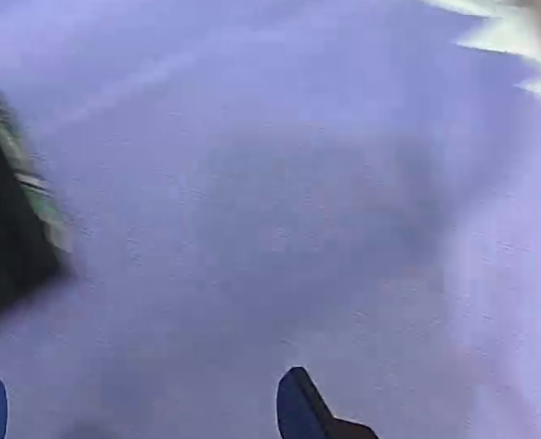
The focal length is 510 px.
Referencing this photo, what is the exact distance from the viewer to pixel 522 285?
7.78 inches

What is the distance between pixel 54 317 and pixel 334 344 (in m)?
0.11

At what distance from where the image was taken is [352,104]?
9.59 inches

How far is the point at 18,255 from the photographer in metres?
0.20

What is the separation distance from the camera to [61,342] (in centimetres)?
18.0

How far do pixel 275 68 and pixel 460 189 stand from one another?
4.27 inches

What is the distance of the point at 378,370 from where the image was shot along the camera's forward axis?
17.9 cm

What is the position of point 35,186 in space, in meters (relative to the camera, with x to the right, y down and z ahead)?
(-0.105, -0.016, 0.212)

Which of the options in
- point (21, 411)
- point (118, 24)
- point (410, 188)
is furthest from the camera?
point (118, 24)

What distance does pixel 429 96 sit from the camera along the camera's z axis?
9.83 inches

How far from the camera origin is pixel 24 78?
0.24 meters

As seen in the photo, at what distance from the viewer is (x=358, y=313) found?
0.19m

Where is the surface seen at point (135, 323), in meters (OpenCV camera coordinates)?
(-0.051, 0.040, 0.186)

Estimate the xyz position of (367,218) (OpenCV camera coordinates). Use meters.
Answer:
(0.041, -0.001, 0.212)

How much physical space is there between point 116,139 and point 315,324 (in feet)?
0.40

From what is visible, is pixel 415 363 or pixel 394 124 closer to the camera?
pixel 415 363

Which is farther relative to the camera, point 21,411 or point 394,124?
point 394,124

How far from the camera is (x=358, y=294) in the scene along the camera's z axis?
0.20 m

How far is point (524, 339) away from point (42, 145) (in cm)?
23.2

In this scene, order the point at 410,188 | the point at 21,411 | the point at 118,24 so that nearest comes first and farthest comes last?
the point at 21,411, the point at 410,188, the point at 118,24

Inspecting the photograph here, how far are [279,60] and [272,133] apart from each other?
0.161 ft

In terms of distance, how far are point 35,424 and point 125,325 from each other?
0.171 ft

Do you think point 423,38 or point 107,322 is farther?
point 423,38
